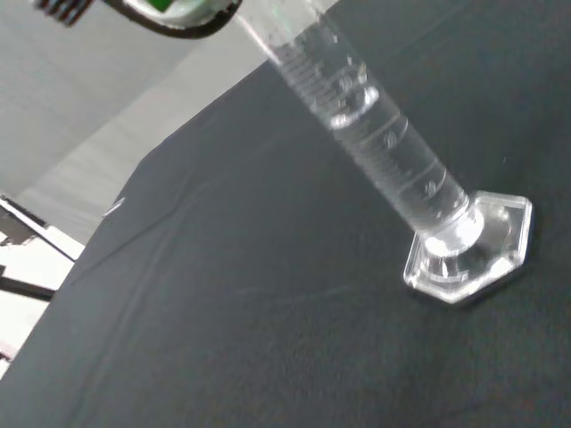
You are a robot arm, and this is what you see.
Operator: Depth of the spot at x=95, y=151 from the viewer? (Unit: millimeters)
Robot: 1966 mm from the camera.
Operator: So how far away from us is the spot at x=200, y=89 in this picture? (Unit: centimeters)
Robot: Close to 181 cm.
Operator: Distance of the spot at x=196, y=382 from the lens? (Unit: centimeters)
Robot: 32 cm.
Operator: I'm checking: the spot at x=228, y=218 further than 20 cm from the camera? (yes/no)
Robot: Yes.
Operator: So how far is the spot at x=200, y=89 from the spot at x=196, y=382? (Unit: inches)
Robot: Approximately 63 in.
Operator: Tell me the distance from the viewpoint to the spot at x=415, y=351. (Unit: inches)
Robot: 9 in from the camera.
